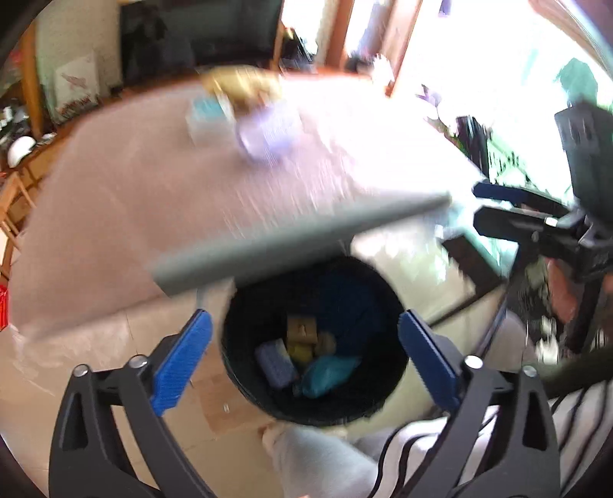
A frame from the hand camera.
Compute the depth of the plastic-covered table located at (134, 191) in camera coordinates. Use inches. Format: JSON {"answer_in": 7.1}
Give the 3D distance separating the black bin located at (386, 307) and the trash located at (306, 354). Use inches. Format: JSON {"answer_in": 7.4}
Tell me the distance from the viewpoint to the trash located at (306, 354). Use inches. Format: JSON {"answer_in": 15.8}
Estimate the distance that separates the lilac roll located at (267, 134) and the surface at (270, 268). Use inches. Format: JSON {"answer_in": 5.2}
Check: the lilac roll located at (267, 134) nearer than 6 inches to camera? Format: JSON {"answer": false}
